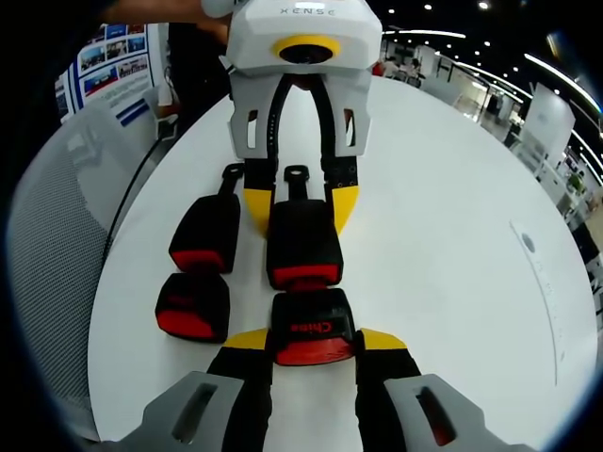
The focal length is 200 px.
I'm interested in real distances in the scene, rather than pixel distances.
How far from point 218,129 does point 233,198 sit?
0.280m

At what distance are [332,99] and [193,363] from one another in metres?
0.214

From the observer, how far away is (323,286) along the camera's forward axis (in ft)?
0.442

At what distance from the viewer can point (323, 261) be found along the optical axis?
0.131m

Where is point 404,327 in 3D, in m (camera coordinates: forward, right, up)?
(0.133, 0.075, -0.073)

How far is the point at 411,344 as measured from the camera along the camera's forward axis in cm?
12.4

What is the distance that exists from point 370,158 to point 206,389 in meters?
0.307

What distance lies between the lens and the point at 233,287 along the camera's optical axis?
0.492 feet

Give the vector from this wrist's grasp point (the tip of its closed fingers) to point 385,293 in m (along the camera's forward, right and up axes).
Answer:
(0.025, 0.059, 0.013)

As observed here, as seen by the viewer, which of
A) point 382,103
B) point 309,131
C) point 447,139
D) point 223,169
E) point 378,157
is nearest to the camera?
point 223,169

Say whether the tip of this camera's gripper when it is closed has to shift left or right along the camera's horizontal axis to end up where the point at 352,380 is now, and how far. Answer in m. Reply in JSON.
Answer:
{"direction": "right", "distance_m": 0.026}

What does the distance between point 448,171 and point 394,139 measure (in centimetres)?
11.8

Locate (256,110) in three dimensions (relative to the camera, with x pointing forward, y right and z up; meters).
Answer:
(0.112, -0.035, 0.083)

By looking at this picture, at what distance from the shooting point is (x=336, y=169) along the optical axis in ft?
0.479

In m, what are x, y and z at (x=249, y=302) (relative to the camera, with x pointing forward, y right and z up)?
(0.143, -0.046, -0.053)

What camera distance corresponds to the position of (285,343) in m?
0.098

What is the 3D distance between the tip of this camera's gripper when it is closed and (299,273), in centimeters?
3.8

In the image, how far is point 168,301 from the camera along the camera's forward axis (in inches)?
4.12

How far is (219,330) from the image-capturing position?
0.109m

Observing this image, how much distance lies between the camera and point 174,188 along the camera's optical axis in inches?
8.94

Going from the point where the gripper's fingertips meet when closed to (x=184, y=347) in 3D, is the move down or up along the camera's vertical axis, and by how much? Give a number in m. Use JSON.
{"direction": "down", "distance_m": 0.026}

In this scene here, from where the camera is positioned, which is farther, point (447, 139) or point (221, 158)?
point (447, 139)

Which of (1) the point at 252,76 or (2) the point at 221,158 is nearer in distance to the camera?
(1) the point at 252,76

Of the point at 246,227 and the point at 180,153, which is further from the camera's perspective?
the point at 180,153

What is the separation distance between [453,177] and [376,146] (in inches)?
5.77

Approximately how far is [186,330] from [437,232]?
25.2 centimetres

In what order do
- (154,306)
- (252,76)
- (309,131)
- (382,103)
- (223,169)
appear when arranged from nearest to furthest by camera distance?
(252,76) < (154,306) < (223,169) < (309,131) < (382,103)
